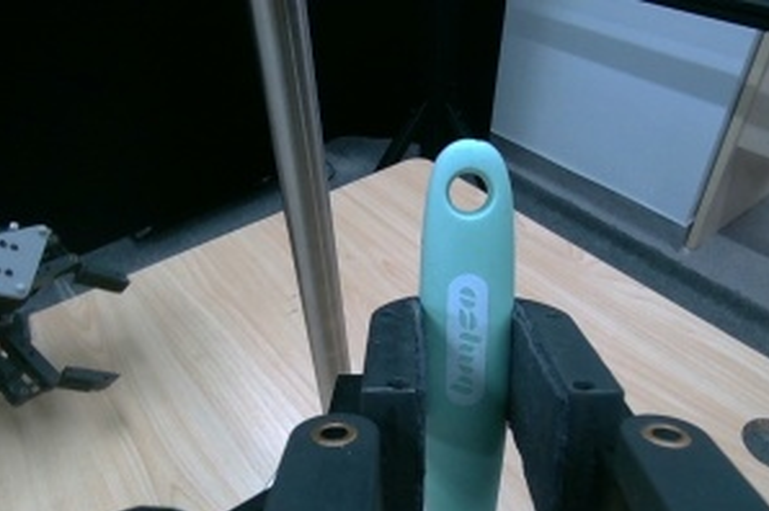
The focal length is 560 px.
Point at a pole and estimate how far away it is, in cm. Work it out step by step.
Pixel: (298, 194)
Edges: (284, 205), (327, 199)
Size in the image = √((327 - 284)² + (205 - 199)²) = 43 px
Actual size ≈ 1.6 cm
Distance from the camera = focal length · actual size / size in the image = 560 · 1.6 / 43 = 20.8 cm
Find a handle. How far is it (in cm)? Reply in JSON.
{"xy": [465, 362], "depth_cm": 10.4}
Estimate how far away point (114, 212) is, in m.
1.488
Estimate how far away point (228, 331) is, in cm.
54.3
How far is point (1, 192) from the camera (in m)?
1.281
